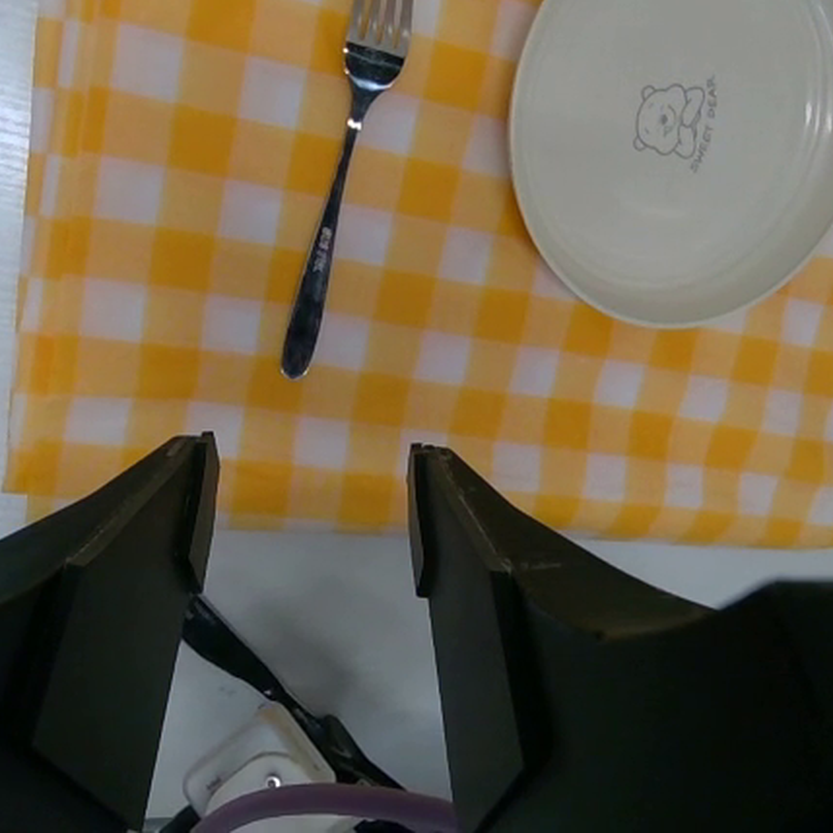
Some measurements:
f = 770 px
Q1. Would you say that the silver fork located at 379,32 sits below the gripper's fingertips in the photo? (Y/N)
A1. N.

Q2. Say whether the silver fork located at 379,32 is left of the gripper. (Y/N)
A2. N

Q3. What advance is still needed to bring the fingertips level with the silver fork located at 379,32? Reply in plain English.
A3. The approach depth from the fingertips to the silver fork located at 379,32 is about 22.9 cm.

